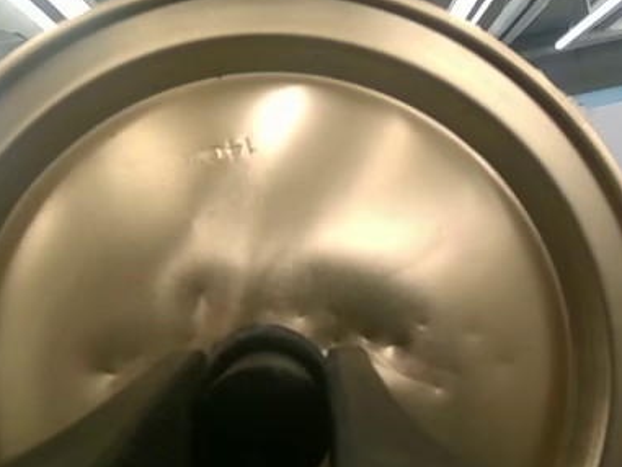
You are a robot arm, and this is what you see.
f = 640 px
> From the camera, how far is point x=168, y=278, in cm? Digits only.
14.6
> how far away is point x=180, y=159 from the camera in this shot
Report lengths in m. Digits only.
0.148
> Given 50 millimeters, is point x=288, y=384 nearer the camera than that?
no
